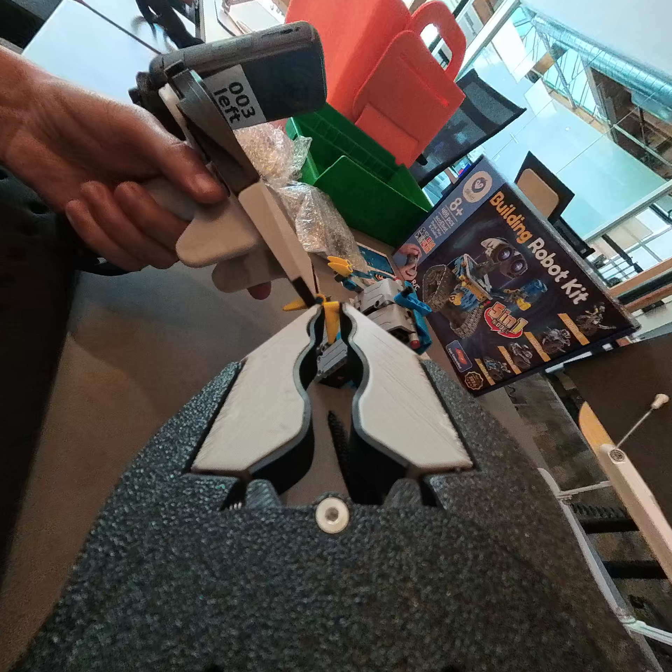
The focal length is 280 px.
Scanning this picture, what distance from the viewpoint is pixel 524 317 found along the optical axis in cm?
41.0

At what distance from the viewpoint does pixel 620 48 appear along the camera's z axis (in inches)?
123.73

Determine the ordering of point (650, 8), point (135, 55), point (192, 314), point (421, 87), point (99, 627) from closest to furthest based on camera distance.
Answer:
point (99, 627) < point (192, 314) < point (135, 55) < point (421, 87) < point (650, 8)

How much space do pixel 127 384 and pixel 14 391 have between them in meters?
0.05

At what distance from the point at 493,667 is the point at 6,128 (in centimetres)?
28.8

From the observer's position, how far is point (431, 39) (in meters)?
3.07

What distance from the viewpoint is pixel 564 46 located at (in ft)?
13.17

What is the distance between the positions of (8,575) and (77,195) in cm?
19.7

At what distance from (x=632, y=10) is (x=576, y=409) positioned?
4.37 m

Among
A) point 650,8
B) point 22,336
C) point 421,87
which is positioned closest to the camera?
point 22,336

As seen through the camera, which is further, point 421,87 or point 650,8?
point 650,8

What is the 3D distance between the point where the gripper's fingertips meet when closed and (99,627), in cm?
13.0

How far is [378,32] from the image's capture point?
0.49 meters

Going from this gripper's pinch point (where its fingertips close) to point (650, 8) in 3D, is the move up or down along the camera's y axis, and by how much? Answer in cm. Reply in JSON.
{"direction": "up", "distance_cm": 339.6}

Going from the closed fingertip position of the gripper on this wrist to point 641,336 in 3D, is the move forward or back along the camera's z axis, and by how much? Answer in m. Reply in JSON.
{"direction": "forward", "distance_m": 2.590}

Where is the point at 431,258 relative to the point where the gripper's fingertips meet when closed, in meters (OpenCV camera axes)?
(0.177, -0.128, 0.369)

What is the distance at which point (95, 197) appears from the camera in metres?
0.16

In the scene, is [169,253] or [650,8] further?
[650,8]

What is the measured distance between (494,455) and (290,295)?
29.6cm

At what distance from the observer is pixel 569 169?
3.43m

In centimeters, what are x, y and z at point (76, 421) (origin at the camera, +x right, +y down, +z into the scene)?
(-15.0, 4.9, 16.3)

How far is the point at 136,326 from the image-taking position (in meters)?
0.21

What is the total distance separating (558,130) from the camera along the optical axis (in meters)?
3.59

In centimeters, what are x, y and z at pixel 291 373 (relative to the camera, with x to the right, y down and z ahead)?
(-1.4, 1.2, 9.0)

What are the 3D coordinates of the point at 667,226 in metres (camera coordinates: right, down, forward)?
(4.123, -1.360, 3.505)

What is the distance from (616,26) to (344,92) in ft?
16.70

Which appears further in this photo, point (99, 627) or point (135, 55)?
point (135, 55)
